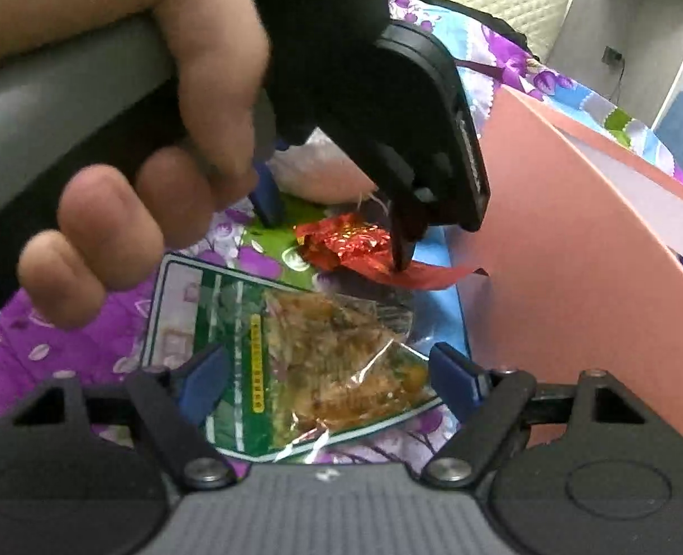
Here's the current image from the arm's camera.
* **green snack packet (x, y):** <300, 352>
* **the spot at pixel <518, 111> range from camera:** 0.220 m
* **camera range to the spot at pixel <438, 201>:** 0.167 m
